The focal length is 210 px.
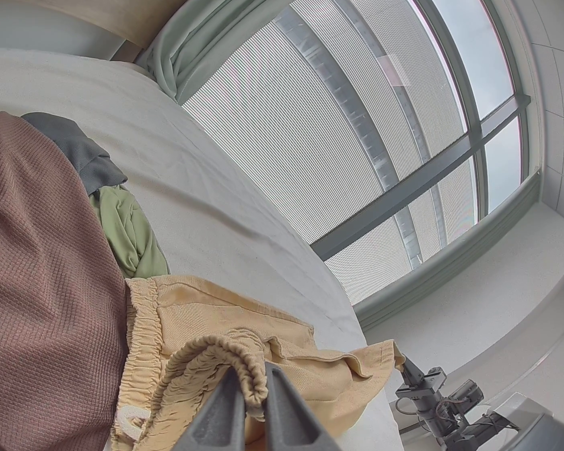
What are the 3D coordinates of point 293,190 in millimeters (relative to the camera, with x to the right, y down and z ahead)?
(72, -219, 1333)

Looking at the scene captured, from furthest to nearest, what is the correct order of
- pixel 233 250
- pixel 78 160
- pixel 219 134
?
1. pixel 219 134
2. pixel 233 250
3. pixel 78 160

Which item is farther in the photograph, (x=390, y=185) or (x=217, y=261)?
(x=390, y=185)

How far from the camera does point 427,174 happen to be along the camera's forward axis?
135.3cm

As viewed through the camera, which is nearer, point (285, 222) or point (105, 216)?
point (105, 216)

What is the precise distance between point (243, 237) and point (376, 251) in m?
1.385

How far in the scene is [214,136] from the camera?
1064mm

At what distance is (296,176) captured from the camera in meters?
1.285

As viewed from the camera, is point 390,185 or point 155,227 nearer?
point 155,227

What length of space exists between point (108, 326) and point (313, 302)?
2.137 feet

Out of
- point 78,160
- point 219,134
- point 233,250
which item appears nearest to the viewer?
point 78,160

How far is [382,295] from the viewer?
1750mm

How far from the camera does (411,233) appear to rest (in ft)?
5.163

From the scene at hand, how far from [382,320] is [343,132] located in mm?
1772

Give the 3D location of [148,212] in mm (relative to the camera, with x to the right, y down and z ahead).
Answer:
(-191, -24, 263)

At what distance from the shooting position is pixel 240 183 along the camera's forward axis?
0.858 metres

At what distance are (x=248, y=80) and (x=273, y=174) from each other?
1.762ft

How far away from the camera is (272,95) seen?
3.344 feet

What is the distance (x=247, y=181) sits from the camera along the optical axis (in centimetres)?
100.5

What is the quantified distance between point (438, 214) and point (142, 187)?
195.9 centimetres

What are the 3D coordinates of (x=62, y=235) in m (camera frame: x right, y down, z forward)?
(-0.158, 0.000, 0.100)

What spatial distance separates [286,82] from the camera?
0.997m

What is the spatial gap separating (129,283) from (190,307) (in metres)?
0.074
